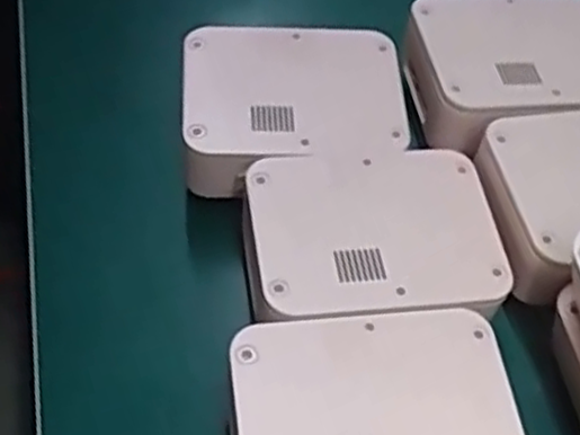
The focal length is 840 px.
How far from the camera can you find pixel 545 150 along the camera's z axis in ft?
1.483

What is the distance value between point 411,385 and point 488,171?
0.443 feet

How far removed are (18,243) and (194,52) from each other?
74.2cm

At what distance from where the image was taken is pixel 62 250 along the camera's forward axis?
102.5cm

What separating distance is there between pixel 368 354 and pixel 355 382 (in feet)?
0.054

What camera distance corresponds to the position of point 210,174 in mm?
477

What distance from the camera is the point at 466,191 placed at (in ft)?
1.488

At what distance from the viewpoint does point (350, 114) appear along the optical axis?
47.7cm

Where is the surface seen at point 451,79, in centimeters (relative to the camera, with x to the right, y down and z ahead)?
(9.4, -8.0, 48.7)

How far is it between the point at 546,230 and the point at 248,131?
16.9 centimetres

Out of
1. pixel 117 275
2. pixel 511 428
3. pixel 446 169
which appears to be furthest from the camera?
pixel 117 275

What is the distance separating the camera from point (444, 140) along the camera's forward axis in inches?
18.98

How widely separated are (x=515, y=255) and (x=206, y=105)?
7.46 inches

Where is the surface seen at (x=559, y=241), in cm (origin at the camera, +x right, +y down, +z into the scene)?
(13.5, 1.2, 41.8)

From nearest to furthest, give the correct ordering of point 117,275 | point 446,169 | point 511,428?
point 511,428, point 446,169, point 117,275

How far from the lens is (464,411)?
1.247ft

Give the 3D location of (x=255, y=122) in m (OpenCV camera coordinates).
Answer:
(-0.019, -0.053, 0.473)

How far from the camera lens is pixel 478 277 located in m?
0.419

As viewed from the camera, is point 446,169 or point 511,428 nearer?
point 511,428

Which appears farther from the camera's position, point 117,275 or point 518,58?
point 117,275

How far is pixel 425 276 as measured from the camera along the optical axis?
1.373 ft

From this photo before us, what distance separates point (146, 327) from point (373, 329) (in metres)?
0.263
